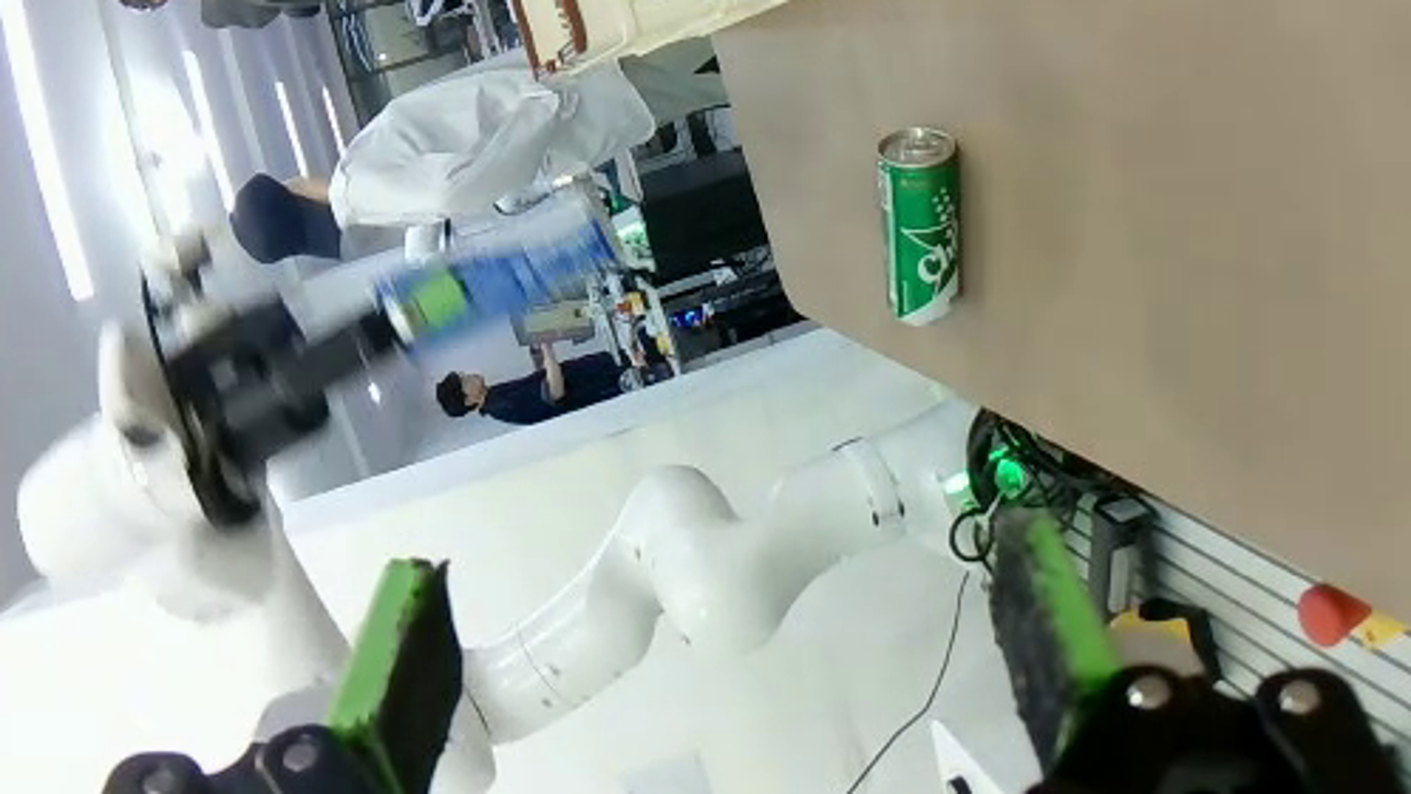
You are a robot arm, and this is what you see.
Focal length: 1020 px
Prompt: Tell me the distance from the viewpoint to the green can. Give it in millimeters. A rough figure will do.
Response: 669

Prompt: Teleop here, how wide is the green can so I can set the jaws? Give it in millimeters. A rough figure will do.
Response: 50

